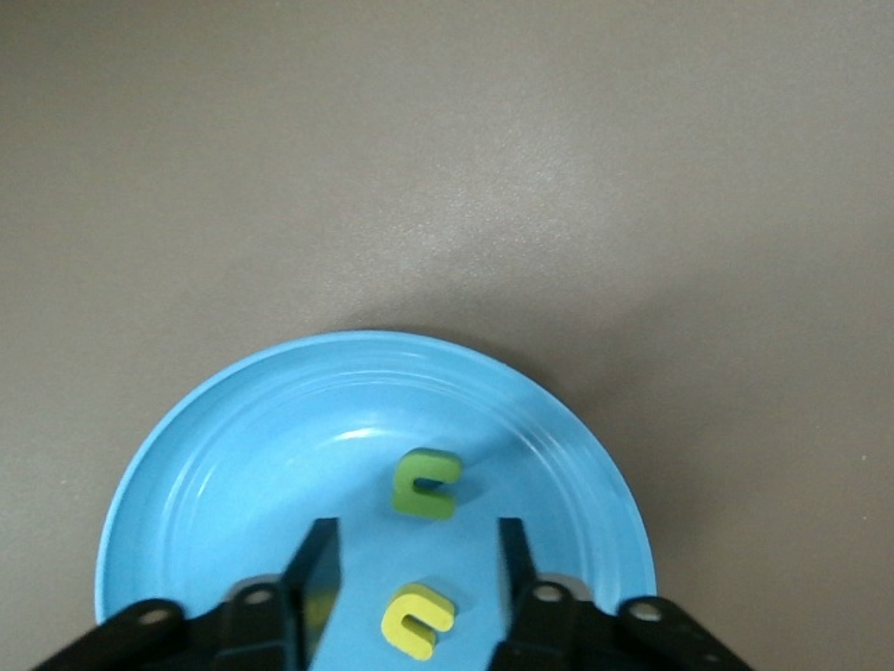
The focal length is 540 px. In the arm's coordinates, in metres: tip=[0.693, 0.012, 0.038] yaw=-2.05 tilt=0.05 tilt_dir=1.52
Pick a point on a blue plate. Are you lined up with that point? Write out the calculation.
Blue plate: pixel (296, 436)
Going straight down, the gripper lands at: (428, 499)
Gap right in the image ≈ -0.049 m
Gap up in the image ≈ 0.023 m
Image right, in the arm's axes = (cos(yaw), sin(yaw)) = (cos(-2.05), sin(-2.05)) = (-0.461, -0.887)
Image up, in the arm's axes = (-sin(yaw), cos(yaw)) = (0.887, -0.461)
Move = gap right × image right + gap up × image up = -0.049 × (-0.461, -0.887) + 0.023 × (0.887, -0.461) = (0.043, 0.033) m
Goal = tip + move = (0.693, 0.012) + (0.043, 0.033) = (0.736, 0.045) m
Distance to move = √(0.043² + 0.033²) = 0.054 m
Lined up (within 0.02 m)? 0.054 ≥ 0.02, so no
